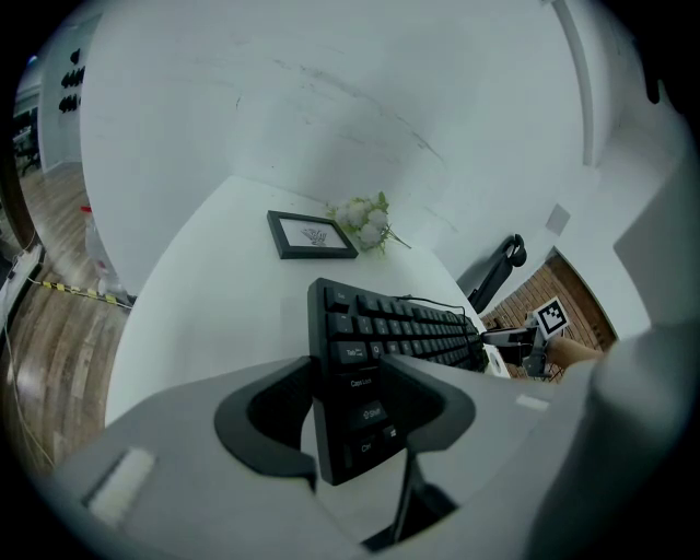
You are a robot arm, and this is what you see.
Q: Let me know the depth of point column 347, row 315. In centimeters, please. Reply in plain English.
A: Point column 347, row 315 is at a depth of 11 centimeters.
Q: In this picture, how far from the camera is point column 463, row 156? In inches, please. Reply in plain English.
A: Point column 463, row 156 has a depth from the camera of 16 inches.
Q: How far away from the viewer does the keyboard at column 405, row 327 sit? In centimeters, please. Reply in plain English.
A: The z-distance from the camera to the keyboard at column 405, row 327 is 13 centimeters.
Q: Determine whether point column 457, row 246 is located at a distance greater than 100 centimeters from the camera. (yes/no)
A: No.
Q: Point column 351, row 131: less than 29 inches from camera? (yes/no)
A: Yes.
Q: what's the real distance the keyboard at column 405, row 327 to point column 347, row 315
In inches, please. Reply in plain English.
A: The 3D distance between the keyboard at column 405, row 327 and point column 347, row 315 comes to 2 inches.
